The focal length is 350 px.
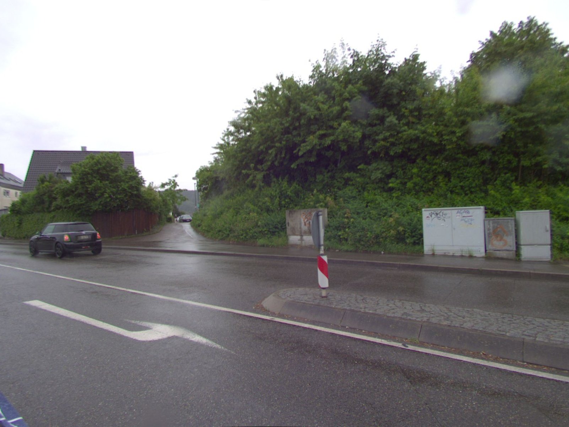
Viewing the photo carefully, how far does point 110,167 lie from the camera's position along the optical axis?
22155 millimetres

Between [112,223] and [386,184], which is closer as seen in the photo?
[386,184]

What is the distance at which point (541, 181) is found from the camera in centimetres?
1358

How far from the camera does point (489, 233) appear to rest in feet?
37.1

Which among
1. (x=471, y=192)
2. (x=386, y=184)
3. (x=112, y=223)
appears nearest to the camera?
(x=471, y=192)

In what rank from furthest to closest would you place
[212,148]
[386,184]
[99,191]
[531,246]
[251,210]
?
1. [212,148]
2. [99,191]
3. [251,210]
4. [386,184]
5. [531,246]

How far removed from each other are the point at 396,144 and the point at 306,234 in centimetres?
541

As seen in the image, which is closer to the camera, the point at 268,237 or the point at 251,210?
the point at 268,237

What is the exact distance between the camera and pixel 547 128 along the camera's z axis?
1294 centimetres

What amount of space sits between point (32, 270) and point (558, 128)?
18066mm

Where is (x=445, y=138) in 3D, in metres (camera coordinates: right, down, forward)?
(6.70, -3.05, 15.15)

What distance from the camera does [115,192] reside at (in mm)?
21916

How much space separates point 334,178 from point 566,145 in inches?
345

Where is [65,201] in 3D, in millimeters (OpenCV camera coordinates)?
(-14096, -745, 22141)

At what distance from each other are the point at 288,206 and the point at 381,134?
5.28 meters

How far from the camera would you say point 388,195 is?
50.7 feet

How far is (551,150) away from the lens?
13242 mm

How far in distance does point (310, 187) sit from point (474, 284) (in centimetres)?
901

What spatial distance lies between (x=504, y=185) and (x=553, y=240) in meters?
3.91

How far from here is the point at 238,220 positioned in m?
18.6

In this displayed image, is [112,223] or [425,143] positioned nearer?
[425,143]

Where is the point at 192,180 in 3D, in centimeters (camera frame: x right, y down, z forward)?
(-754, -260, 2854)

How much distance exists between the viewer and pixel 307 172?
18691 mm
